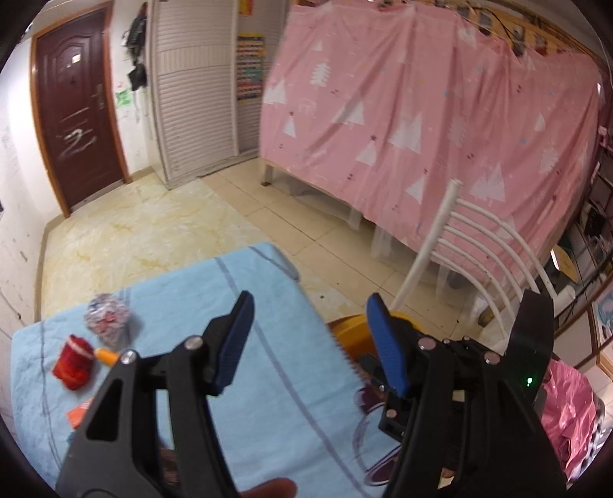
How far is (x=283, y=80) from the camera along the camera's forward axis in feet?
4.38

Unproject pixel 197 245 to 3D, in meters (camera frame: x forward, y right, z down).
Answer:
(1.371, -0.709, 0.024)

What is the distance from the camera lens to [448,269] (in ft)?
3.65

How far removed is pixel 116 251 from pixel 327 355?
169.7cm

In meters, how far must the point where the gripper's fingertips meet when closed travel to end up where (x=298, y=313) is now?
0.16

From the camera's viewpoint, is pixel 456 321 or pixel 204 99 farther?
pixel 204 99

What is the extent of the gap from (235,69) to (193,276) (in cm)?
209.2

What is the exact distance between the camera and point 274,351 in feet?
0.79

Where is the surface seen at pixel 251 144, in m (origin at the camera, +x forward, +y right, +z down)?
(2.290, -0.620, -1.031)

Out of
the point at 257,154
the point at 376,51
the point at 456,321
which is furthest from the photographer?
the point at 257,154

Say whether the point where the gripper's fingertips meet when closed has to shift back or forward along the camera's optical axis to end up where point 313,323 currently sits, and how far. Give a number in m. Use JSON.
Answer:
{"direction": "forward", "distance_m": 0.143}

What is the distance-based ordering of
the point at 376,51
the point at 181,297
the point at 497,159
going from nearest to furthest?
the point at 181,297
the point at 497,159
the point at 376,51

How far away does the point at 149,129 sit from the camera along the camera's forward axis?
5.021 feet

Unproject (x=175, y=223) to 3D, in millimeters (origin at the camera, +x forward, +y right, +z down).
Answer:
(1511, -973, -137)

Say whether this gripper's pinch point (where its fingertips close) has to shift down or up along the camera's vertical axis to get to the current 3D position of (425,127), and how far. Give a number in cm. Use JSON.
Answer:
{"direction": "up", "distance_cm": 60.3}

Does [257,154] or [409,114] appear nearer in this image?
[409,114]

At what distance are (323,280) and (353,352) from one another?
2.625 ft

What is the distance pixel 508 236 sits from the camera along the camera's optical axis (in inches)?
33.05

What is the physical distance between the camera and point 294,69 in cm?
126.2

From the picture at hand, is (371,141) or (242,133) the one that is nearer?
(371,141)

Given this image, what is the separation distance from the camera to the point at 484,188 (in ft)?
3.11

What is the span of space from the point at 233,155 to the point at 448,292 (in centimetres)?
221.7

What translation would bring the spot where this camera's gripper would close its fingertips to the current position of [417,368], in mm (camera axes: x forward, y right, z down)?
(-64, 37, 9)

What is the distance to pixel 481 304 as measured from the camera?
118.9 centimetres

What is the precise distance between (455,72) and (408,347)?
4.167 feet

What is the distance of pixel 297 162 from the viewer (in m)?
1.55

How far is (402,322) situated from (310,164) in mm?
1500
